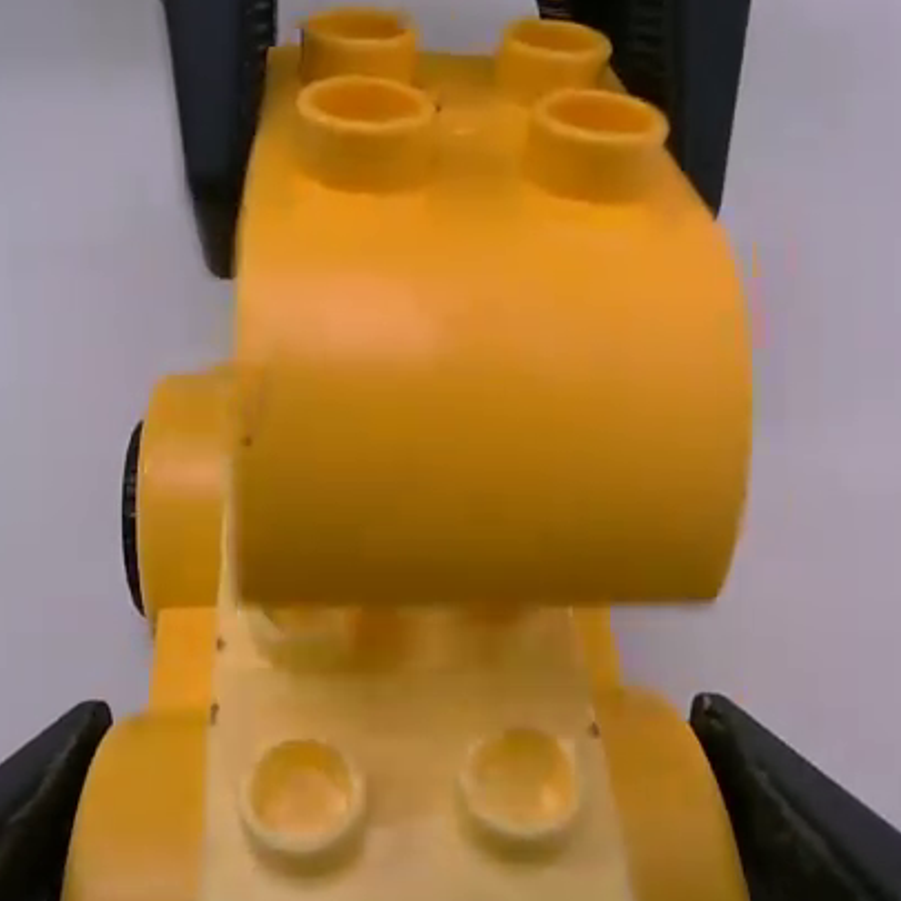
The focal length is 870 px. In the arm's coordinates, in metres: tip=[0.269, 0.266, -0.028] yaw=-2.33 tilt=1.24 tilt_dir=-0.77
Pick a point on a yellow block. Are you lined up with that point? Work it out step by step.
Yellow block: at (493, 409)
Going straight down, the gripper lands at: (406, 748)
Error right in the image ≈ 0.003 m
Error up in the image ≈ -0.004 m
Image right, in the arm's axes = (cos(yaw), sin(yaw)) = (cos(-2.33), sin(-2.33)) = (-0.688, -0.725)
Image up, in the arm's axes = (-sin(yaw), cos(yaw)) = (0.725, -0.688)
Move = error right × image right + error up × image up = 0.003 × (-0.688, -0.725) + (-0.004) × (0.725, -0.688) = (-0.005, 0.001) m
Target = tip + move = (0.269, 0.266) + (-0.005, 0.001) = (0.264, 0.267) m
Distance to move = √((-0.005)² + 0.001²) = 0.005 m
Lined up (within 0.02 m)? 0.005 < 0.02, so yes
